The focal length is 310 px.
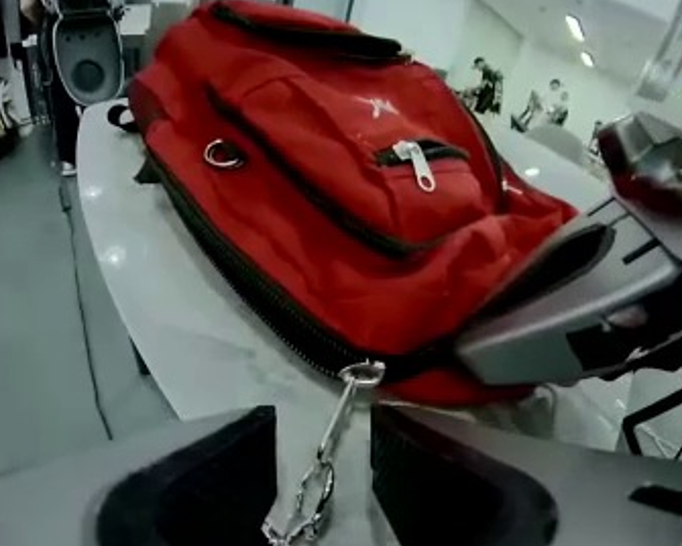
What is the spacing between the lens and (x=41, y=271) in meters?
0.93

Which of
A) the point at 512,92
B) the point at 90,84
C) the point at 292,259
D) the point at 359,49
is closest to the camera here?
the point at 292,259

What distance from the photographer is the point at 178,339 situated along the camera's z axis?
5.29 inches

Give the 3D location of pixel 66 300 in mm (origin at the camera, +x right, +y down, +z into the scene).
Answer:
(-1014, 112, 897)

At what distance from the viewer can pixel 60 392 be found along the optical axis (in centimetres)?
69.5

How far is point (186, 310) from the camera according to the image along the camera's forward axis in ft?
0.48

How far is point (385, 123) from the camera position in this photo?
20.6 cm

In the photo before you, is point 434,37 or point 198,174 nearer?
point 198,174

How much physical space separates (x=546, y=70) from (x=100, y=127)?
7.55 m

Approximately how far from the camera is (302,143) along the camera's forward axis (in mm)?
185

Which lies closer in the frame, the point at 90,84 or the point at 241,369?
the point at 241,369

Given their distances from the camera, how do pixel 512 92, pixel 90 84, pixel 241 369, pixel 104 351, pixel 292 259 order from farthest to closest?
1. pixel 512 92
2. pixel 90 84
3. pixel 104 351
4. pixel 292 259
5. pixel 241 369

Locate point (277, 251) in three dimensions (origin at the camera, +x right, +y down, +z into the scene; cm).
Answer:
(-3.4, -1.2, 16.3)

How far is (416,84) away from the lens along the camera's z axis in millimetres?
281

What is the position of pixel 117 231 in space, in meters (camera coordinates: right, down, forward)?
(-0.144, -0.026, 0.169)

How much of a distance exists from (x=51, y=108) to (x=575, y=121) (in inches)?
290.94

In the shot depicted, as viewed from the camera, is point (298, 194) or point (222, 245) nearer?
point (222, 245)

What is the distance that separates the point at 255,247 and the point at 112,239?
9.8cm

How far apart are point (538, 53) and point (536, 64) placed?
21.5cm

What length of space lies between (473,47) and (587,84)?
7.773 ft

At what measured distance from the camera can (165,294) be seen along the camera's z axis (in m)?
0.15

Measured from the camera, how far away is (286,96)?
0.644 ft

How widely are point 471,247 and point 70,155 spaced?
204.8 cm
